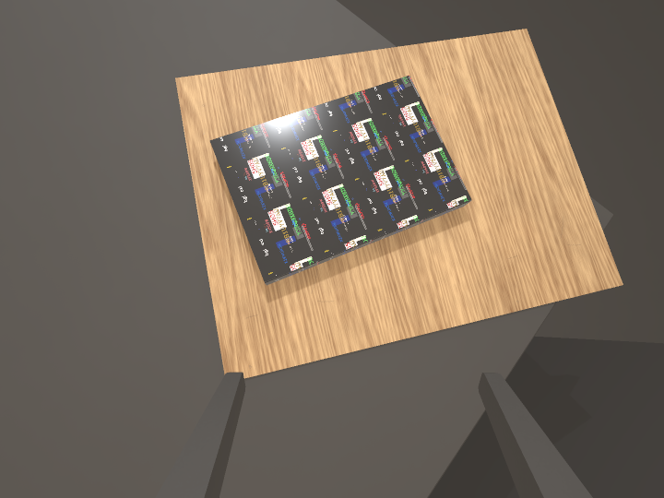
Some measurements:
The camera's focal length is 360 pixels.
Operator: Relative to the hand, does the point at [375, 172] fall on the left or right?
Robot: right
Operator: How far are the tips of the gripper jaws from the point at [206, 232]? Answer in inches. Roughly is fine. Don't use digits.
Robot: eleven inches
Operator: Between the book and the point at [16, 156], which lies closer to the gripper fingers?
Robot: the book
